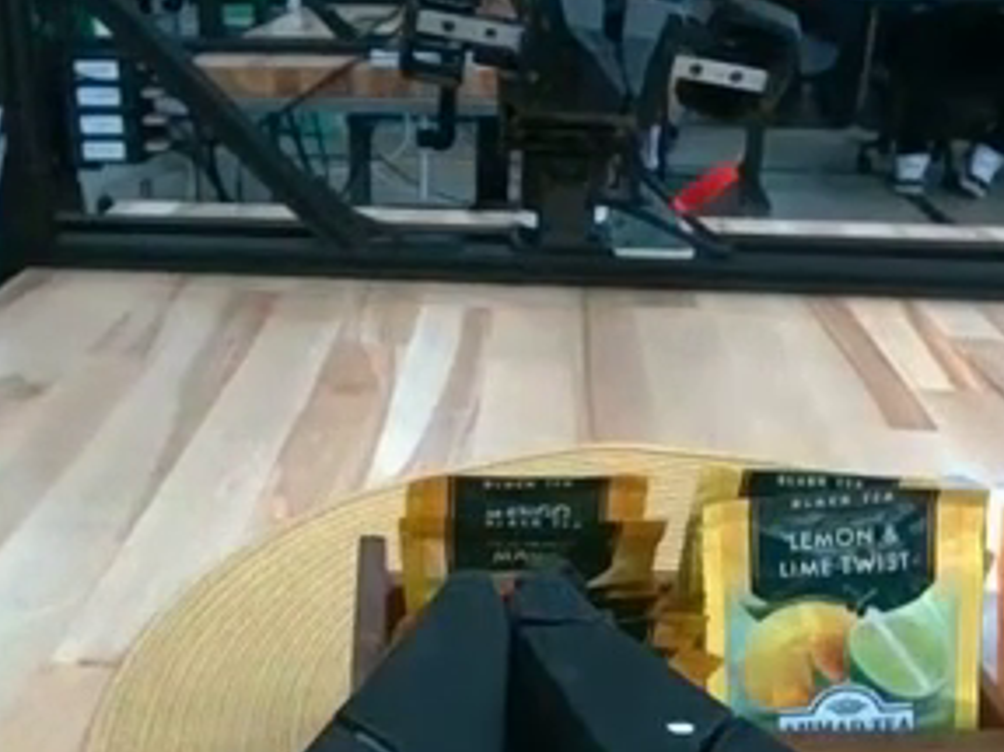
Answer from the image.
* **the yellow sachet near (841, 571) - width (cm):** 6
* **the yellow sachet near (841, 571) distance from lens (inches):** 10
